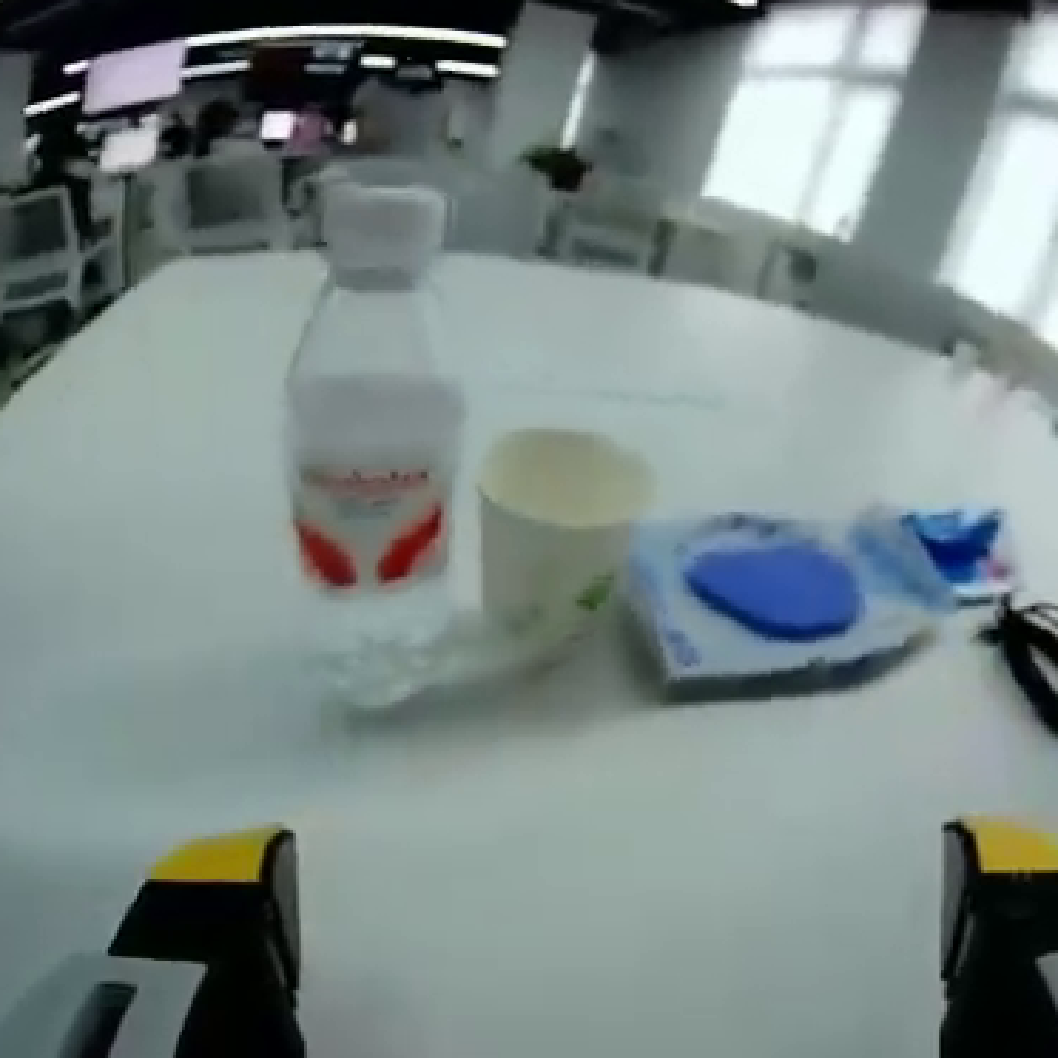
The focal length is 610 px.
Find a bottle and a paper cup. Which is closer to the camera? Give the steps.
Bottle: at (376, 410), depth ≈ 14.7 cm
Paper cup: at (564, 496), depth ≈ 25.1 cm
Comparison: 14.7 < 25.1
Closer to the camera: bottle
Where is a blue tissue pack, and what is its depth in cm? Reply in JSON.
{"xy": [755, 604], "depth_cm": 30.2}
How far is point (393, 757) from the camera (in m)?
0.206
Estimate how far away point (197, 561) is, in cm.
25.3
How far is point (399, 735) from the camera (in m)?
0.214
